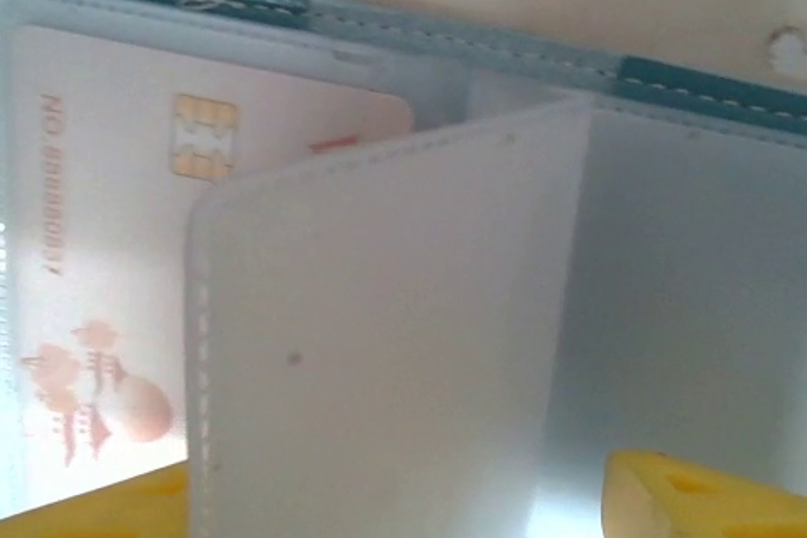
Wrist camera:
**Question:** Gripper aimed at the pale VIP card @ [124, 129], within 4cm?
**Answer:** No

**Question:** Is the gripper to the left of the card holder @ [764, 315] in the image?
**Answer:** Yes

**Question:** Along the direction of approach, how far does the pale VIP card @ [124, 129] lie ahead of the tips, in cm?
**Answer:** 2cm

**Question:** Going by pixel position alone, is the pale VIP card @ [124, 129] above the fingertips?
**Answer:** Yes

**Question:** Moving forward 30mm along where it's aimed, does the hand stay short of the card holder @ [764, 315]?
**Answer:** No

